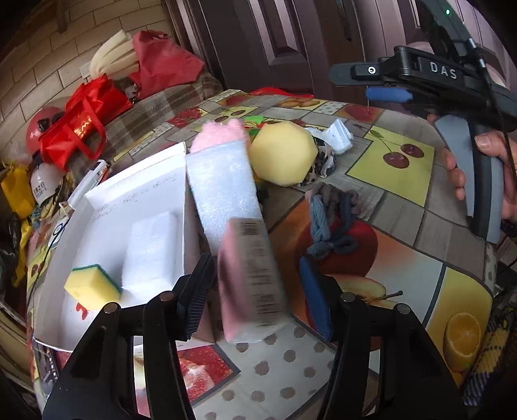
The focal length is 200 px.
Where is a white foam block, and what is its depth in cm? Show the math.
Position in the image: (219, 172)
Edge pixels: (196, 205), (256, 190)
Size in the image = √((256 - 196)² + (205 - 190)²) = 62 px
Real size ≈ 4.5 cm
Distance = focal length × real size / size in the image = 200 × 4.5 / 62 = 14.5 cm
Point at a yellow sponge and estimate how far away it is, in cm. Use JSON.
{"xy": [96, 282], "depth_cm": 13.3}
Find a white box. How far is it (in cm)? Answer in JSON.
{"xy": [151, 187], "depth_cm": 29.6}
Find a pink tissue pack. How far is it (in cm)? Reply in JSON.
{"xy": [254, 308], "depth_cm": 8.9}
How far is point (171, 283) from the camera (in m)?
0.16
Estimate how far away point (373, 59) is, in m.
0.38
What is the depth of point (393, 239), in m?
0.14
